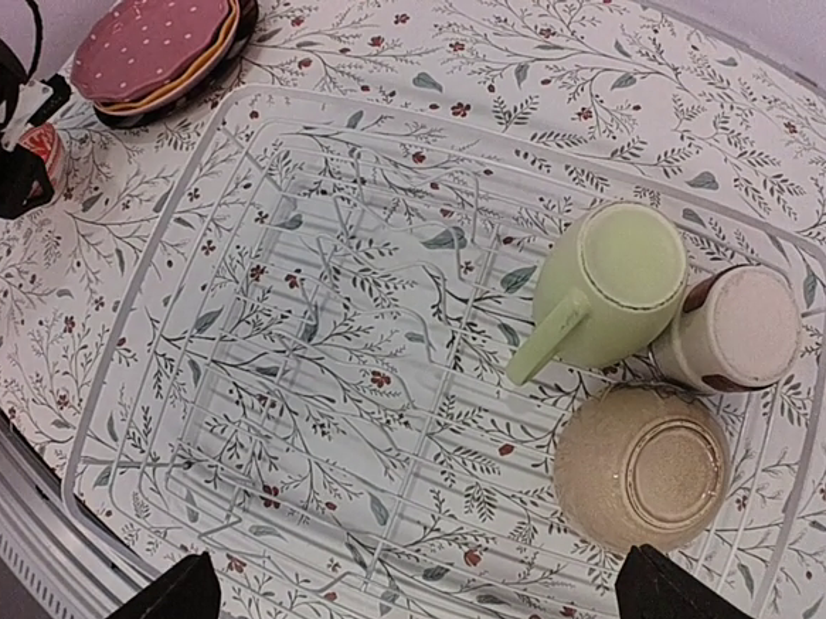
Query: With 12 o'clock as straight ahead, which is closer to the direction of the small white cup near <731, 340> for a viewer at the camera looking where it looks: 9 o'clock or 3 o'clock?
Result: 3 o'clock.
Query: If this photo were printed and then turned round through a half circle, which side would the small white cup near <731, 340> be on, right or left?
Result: Left.
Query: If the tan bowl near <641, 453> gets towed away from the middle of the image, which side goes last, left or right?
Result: Left.
